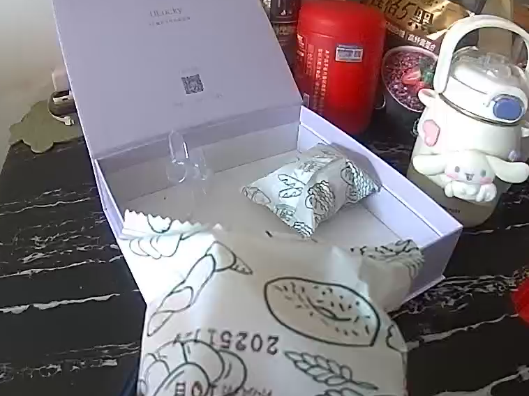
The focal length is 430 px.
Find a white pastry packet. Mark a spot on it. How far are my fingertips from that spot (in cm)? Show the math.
Where the fingertips would meet: at (254, 358), depth ≈ 13.1 cm
White pastry packet: at (304, 192), depth ≈ 34.6 cm
Forward = object depth - fingertip depth = 34.6 - 13.1 = 21.5 cm
Right of the fingertips ≈ 4.1 cm
Down from the fingertips ≈ -8.0 cm
Distance = √(forward² + right² + down²) = √(21.5² + 4.1² + (-8.0)²) = 23.3 cm
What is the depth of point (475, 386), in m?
0.266
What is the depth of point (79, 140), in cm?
49.3
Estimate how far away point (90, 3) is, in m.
0.363
